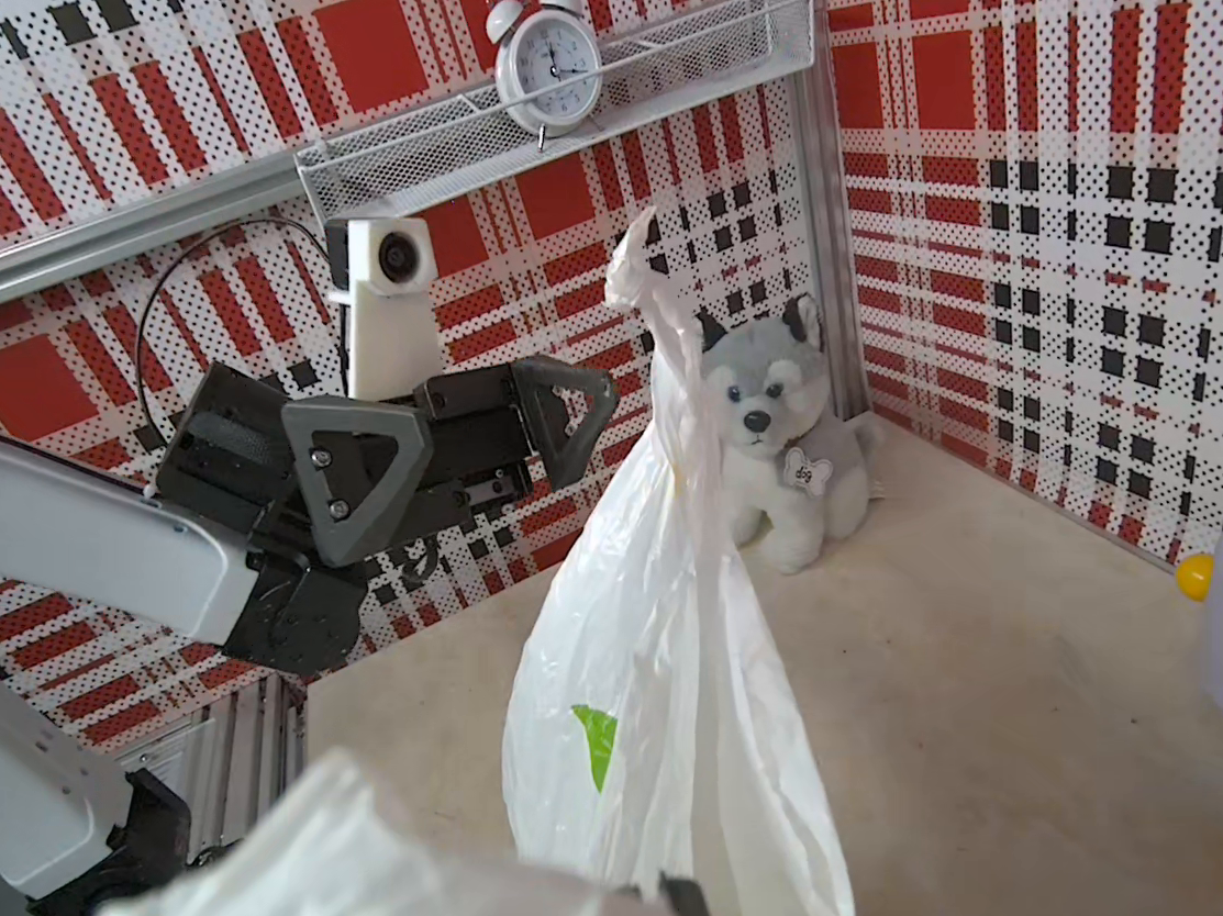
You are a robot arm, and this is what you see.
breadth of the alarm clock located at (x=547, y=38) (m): 0.08
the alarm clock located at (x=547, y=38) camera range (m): 0.58
